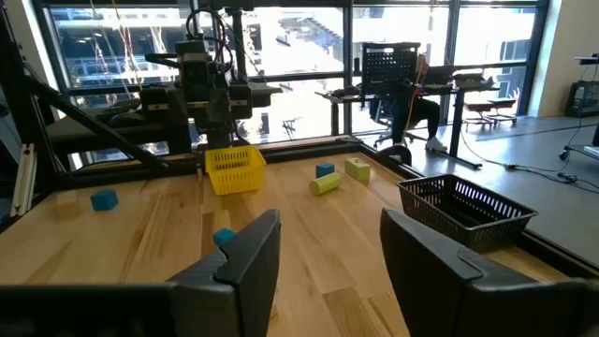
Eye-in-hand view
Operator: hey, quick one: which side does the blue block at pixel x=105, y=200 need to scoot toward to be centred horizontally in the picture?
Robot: right
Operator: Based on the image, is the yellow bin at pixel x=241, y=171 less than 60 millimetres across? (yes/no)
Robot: no
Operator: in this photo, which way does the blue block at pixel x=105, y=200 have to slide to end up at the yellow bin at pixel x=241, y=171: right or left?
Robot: right
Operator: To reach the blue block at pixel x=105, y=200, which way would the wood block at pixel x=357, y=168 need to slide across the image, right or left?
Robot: left
